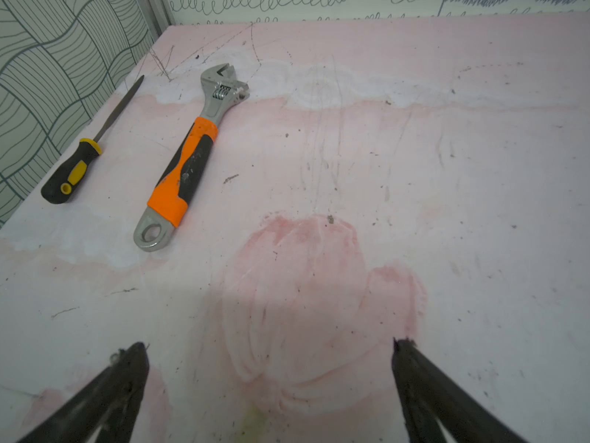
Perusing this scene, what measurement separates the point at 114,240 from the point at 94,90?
0.800 feet

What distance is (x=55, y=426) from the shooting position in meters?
0.056

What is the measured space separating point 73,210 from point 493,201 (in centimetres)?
30.6

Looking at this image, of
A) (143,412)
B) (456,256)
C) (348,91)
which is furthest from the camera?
(348,91)

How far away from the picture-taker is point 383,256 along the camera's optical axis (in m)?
0.156

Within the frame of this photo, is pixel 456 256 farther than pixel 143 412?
Yes

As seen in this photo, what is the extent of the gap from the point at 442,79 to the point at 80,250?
1.098ft

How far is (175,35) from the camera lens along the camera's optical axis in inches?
13.52

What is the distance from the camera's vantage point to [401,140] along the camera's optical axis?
20.5 cm

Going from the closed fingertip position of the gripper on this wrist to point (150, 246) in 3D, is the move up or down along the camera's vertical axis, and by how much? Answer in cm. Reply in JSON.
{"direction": "up", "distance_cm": 3.3}

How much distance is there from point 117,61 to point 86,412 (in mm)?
408

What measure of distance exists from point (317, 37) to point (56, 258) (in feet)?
1.123

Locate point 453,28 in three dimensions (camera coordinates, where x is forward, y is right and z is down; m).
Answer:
(0.294, 0.176, -0.204)

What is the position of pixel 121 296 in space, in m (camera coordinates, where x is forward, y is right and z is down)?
(0.147, -0.110, 0.044)

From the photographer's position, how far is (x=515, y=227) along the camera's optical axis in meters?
0.163

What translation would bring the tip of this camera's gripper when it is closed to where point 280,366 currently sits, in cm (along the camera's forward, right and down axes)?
(3.1, 0.2, 2.0)

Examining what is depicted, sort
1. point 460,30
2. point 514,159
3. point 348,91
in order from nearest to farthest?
1. point 514,159
2. point 348,91
3. point 460,30

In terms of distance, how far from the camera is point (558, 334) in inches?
5.23

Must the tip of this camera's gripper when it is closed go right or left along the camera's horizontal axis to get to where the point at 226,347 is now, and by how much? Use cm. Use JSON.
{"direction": "left", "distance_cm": 2.7}

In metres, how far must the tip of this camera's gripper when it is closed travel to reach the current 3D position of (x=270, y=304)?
0.047

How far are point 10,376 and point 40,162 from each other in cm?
21.4

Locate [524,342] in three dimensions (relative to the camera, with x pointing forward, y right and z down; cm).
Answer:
(13.1, 10.9, 5.4)

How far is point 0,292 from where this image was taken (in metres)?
0.150

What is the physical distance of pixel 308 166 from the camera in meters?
0.195

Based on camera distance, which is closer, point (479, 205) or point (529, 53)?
point (479, 205)

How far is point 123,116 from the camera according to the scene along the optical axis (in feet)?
0.816

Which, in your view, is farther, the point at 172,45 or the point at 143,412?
the point at 172,45
